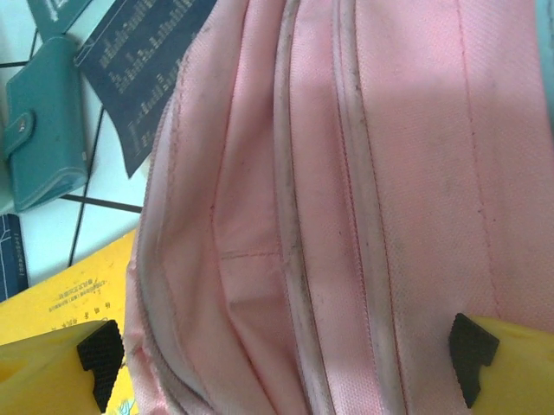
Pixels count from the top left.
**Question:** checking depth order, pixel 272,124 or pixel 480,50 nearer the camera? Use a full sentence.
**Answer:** Between pixel 272,124 and pixel 480,50, the one that comes first in depth is pixel 480,50.

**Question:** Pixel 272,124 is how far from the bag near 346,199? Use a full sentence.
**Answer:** The Euclidean distance from the bag near 346,199 to pixel 272,124 measures 40 millimeters.

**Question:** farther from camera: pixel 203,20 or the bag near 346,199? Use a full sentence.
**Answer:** Depth comparison of pixel 203,20 and the bag near 346,199: the farther is pixel 203,20.

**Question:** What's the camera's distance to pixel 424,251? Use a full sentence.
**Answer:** The distance from the camera to pixel 424,251 is 91 millimeters.

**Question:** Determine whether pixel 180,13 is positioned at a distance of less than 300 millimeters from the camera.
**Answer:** yes

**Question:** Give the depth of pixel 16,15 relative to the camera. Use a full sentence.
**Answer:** From the lens, pixel 16,15 is about 289 millimeters away.

